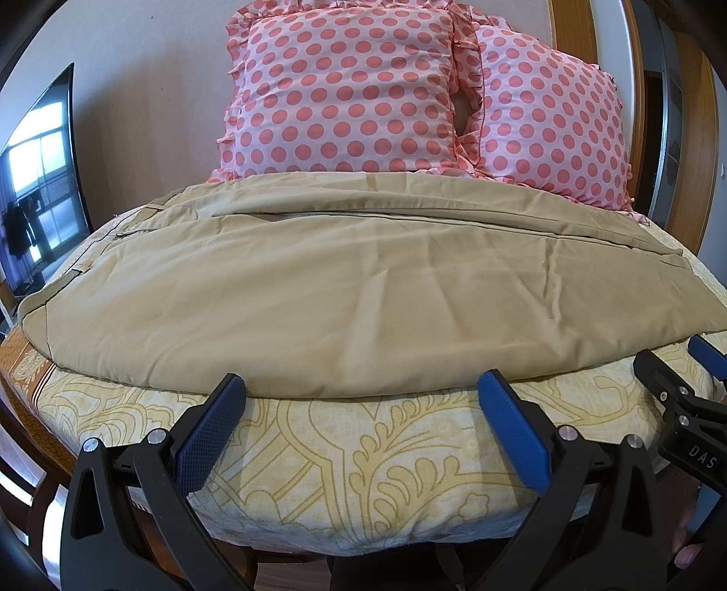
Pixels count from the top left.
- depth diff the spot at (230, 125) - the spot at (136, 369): 34 cm
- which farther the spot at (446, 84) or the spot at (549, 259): The spot at (446, 84)
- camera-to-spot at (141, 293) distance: 15 cm
